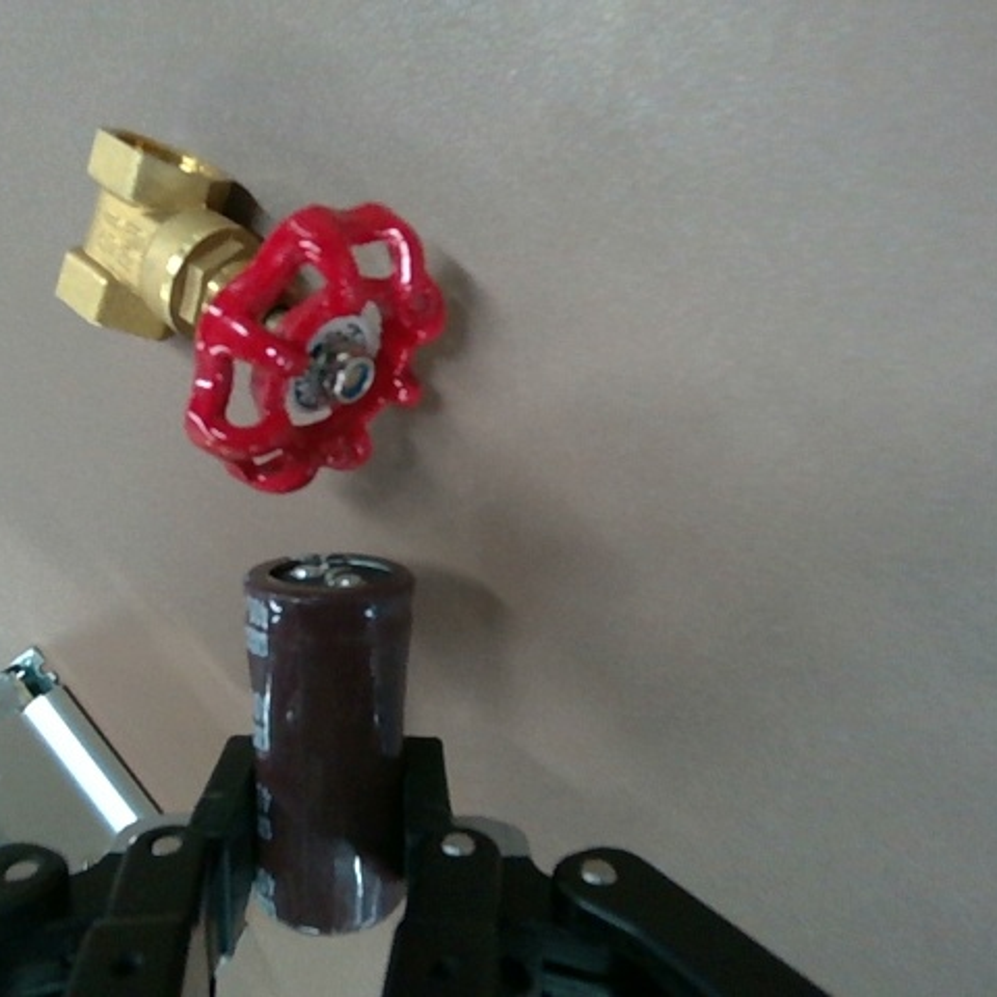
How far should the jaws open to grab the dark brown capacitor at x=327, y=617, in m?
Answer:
0.025m
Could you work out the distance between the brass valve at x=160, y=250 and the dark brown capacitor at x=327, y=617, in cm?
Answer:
7.2cm
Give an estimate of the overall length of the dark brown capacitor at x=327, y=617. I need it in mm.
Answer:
66mm
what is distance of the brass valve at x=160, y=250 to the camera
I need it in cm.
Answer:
14.3cm
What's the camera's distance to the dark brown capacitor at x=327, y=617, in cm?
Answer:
13.2cm
